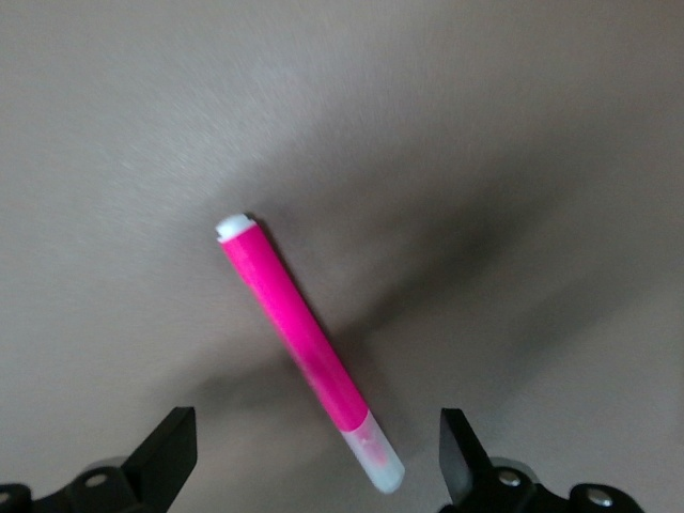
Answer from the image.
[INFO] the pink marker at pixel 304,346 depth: 0.158 meters
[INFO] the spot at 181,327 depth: 0.165 meters
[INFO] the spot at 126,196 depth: 0.151 meters
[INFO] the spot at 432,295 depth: 0.169 meters
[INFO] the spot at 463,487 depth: 0.118 meters
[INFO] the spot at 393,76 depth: 0.147 meters
